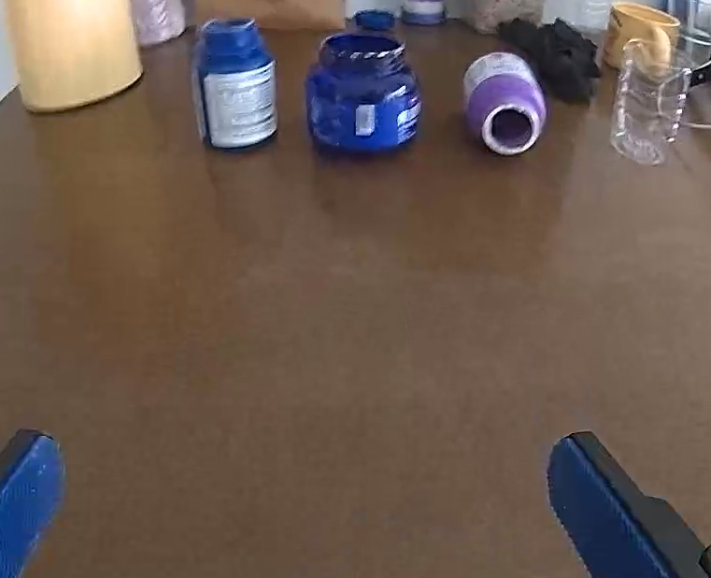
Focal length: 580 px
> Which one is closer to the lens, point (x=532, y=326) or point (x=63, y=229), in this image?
Point (x=532, y=326).
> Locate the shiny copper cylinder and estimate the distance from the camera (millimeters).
Not in the image.
